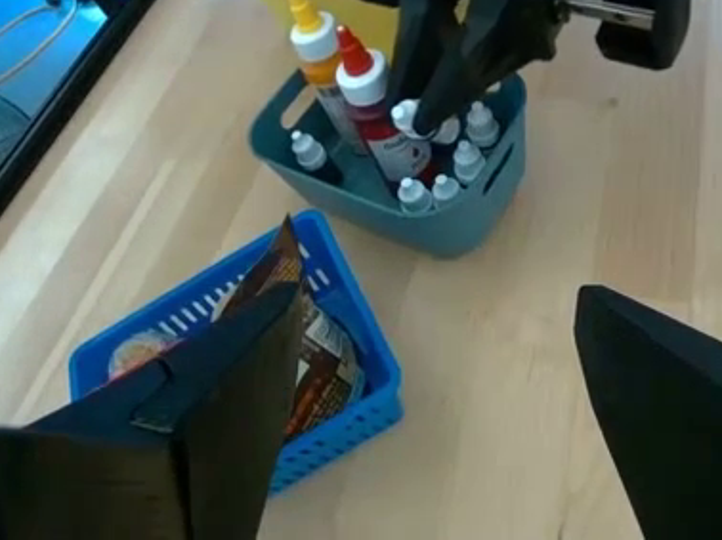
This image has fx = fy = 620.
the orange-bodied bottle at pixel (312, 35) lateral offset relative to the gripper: left: 5 cm
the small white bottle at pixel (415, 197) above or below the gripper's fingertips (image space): above
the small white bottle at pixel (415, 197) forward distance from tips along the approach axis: 21 cm
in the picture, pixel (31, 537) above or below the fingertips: below
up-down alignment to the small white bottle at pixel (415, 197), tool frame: down: 5 cm
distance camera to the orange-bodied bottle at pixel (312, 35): 35 cm
